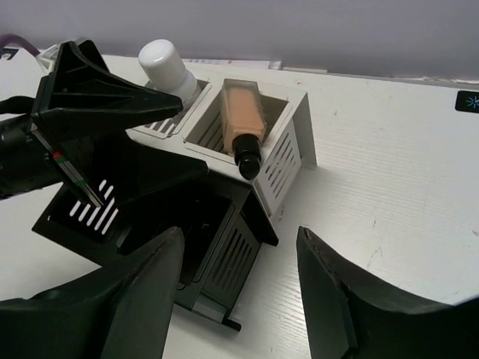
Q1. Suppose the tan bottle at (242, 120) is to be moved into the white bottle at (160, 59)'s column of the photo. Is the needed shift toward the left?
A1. yes

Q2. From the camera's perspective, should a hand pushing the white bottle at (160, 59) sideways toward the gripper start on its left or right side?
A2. left

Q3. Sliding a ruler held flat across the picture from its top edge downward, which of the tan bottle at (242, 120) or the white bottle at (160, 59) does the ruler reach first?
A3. the white bottle

